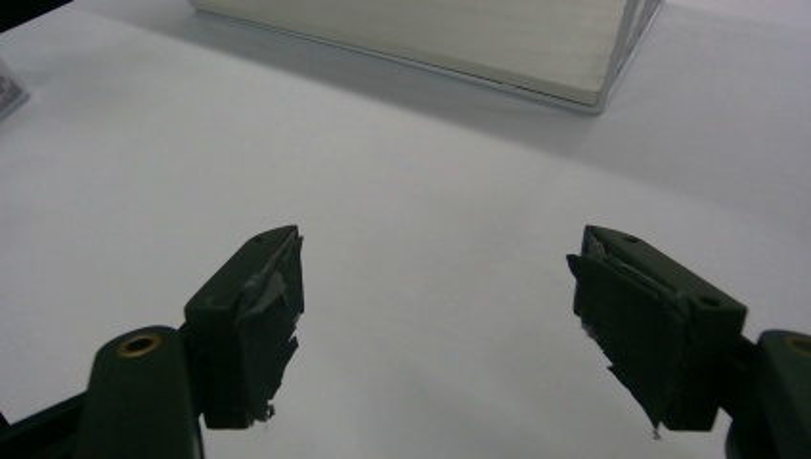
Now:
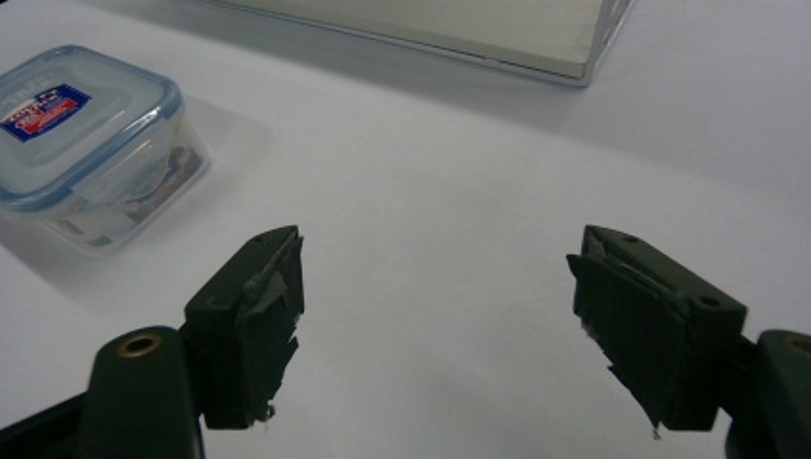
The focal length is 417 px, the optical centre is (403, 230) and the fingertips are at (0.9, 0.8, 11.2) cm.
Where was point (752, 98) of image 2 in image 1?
[760, 130]
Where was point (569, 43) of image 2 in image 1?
[583, 71]
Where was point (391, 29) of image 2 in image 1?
[412, 53]
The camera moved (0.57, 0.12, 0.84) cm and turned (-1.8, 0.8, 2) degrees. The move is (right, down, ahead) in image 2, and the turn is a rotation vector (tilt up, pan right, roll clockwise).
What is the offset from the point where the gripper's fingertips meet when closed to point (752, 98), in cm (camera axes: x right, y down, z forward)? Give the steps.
Same point in image 1: (760, 130)
Lens distortion: small
Corrected for the turn = (760, 130) rotated by (1.8, -0.8, -2) degrees = (749, 105)
Parallax in y = 105 - 98 = 7 px, too small to triangulate
Estimated depth ≈ 21.3 cm
Right of the camera ≈ 18.0 cm
Down from the camera ≈ -6.8 cm
From the fingertips = (right, down, depth) - fingertips = (18.0, -6.8, 21.3) - (0.9, 0.8, 11.2) = (17.1, -7.6, 10.1) cm
Between the fingers? no
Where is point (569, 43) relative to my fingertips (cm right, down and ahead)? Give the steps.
Same point in image 1: (583, 71)
Lens distortion: small
Corrected for the turn = (583, 71) rotated by (1.8, -0.8, -2) degrees = (572, 51)
Parallax in y = 51 - 43 = 8 px, too small to triangulate
Estimated depth ≈ 23.7 cm
Right of the camera ≈ 9.5 cm
Down from the camera ≈ -10.8 cm
From the fingertips = (right, down, depth) - fingertips = (9.5, -10.8, 23.7) - (0.9, 0.8, 11.2) = (8.6, -11.6, 12.5) cm
Between the fingers? no
